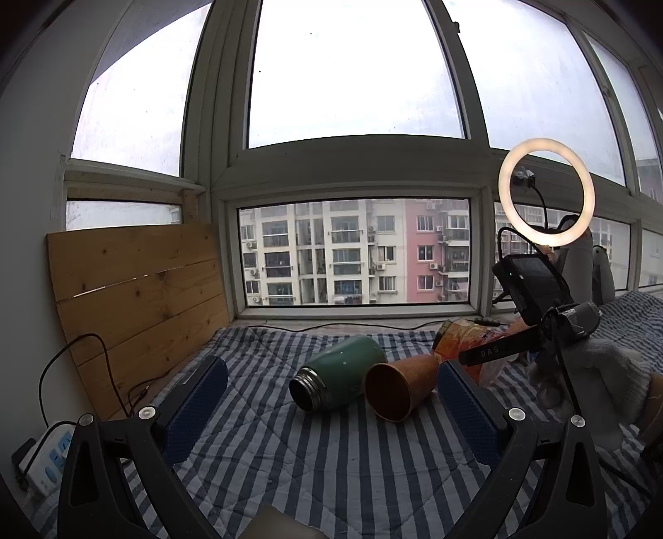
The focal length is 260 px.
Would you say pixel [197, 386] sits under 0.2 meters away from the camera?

yes

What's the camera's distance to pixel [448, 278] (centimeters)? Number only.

63.9

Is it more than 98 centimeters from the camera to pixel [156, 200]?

no

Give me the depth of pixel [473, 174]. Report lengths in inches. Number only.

20.2

